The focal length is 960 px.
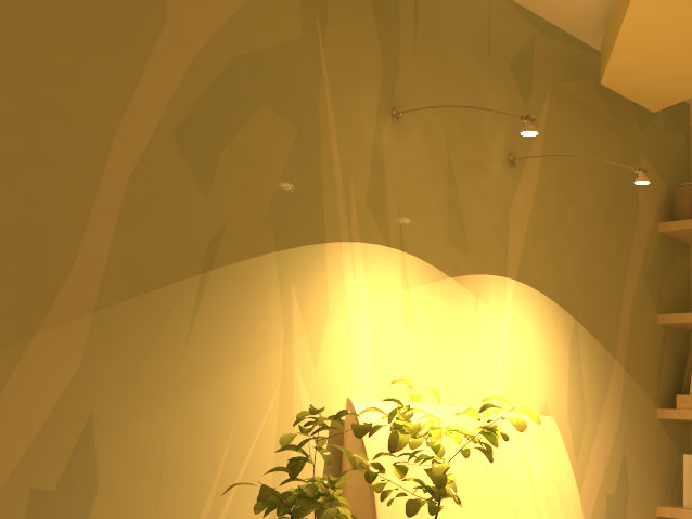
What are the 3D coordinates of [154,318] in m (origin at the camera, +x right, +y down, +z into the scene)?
(-0.47, 0.14, 2.35)

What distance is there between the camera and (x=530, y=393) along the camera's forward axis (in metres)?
3.44

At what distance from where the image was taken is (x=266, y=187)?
2646 millimetres

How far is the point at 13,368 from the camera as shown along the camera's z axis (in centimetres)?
208

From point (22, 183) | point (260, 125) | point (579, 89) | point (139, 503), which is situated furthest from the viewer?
point (579, 89)

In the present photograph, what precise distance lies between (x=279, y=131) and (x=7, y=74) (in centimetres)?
80

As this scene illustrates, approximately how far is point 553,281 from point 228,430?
1.60 meters

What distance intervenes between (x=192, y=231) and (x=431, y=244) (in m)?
0.94

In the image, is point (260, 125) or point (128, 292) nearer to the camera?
point (128, 292)

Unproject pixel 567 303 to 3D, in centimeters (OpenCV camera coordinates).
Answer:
(84, 17, 366)

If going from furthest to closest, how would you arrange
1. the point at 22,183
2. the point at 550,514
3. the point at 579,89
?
1. the point at 579,89
2. the point at 550,514
3. the point at 22,183

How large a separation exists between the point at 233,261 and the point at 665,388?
2.36 meters

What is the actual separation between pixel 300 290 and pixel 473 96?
42.6 inches

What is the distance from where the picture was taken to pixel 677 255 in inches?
170

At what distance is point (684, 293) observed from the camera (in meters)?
4.34

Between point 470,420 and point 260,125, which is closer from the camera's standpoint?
point 260,125

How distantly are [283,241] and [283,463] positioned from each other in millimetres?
609

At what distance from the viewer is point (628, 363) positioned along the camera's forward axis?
3.94 m

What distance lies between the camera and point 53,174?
2.19 metres

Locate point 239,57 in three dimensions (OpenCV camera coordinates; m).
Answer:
(-0.29, -0.55, 2.62)

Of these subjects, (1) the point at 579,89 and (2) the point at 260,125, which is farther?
(1) the point at 579,89

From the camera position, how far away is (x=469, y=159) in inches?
130

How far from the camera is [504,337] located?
132 inches
